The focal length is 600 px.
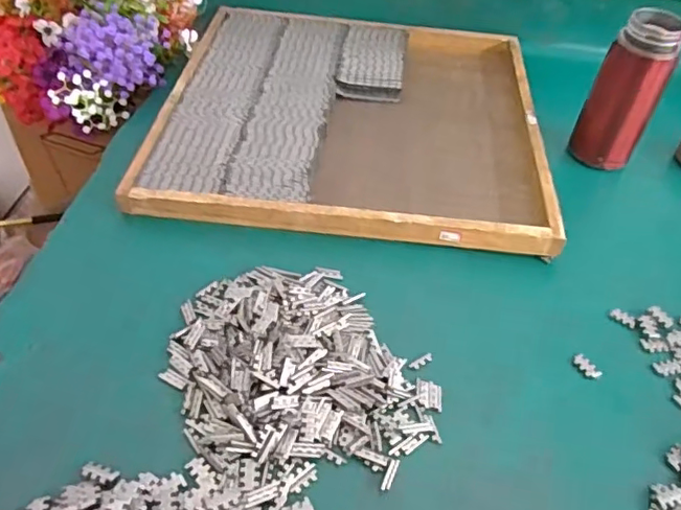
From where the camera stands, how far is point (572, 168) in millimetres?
664

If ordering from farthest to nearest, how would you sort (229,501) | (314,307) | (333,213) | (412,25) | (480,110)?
(412,25) > (480,110) > (333,213) > (314,307) > (229,501)

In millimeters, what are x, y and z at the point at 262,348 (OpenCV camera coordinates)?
(-58, 69, 441)

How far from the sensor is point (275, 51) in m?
0.730

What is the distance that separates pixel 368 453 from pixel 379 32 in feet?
1.837

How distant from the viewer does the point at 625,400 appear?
0.449 meters

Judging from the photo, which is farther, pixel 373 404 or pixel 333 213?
pixel 333 213

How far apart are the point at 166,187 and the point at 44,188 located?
423 mm

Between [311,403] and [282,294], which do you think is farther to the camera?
[282,294]

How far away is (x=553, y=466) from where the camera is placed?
0.409 meters

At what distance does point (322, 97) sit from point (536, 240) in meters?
0.287

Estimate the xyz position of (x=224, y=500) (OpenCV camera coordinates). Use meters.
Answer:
(-0.071, 0.151, 0.370)

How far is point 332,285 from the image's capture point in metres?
0.497

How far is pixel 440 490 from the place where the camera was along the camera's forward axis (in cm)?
39.1

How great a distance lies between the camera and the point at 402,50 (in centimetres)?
76.0

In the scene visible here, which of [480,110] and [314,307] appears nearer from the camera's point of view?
[314,307]

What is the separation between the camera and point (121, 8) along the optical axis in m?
0.701

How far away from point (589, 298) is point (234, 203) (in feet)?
1.050

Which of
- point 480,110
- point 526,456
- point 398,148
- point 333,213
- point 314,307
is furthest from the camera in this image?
point 480,110

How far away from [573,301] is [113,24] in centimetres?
57.1

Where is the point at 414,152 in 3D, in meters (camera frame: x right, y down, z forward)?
(0.078, -0.108, 0.634)

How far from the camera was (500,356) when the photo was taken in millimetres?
472

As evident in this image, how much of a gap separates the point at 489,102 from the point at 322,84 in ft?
0.650
